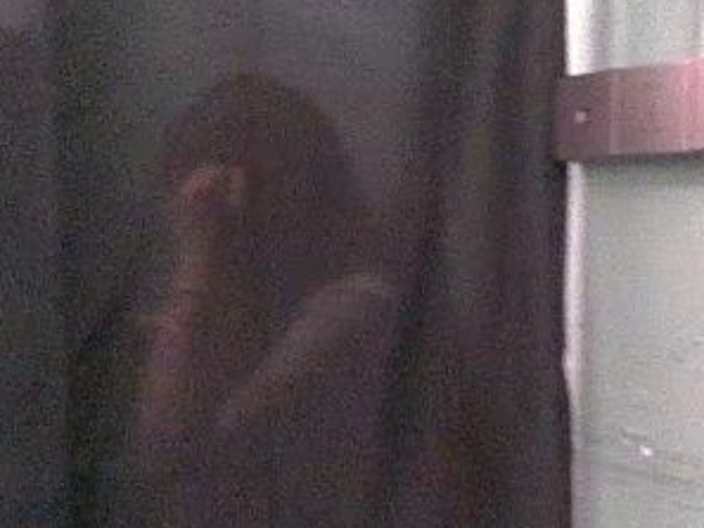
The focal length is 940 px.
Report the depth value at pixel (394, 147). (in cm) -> 93.1 cm
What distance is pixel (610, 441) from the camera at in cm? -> 93.3 cm
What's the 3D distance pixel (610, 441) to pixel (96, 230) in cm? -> 53.4 cm
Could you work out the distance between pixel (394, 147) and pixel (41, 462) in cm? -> 43.0 cm
